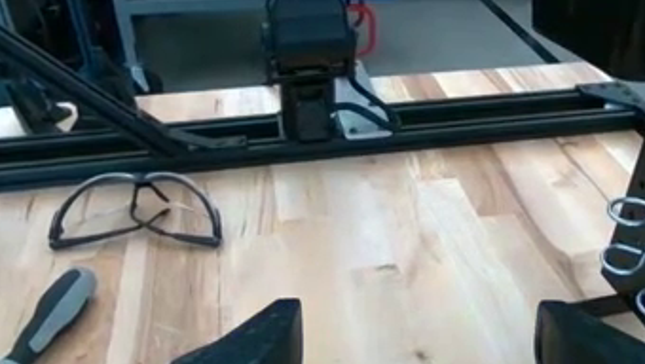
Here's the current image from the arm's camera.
In terms of distance to the camera, between the spot at pixel 93,234 and the spot at pixel 160,8 the larger belongs to the spot at pixel 160,8.
Seen from the camera, of the spot at pixel 450,236 and the spot at pixel 437,334 the further one is the spot at pixel 450,236.
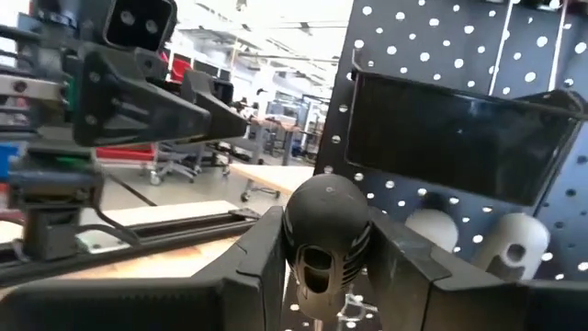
In terms of distance to the camera, between the spot at pixel 191,250 and the spot at pixel 56,17 the larger belongs to the spot at pixel 191,250.
Seen from the camera, of the spot at pixel 271,16 and the spot at pixel 116,34 the further one is the spot at pixel 271,16.
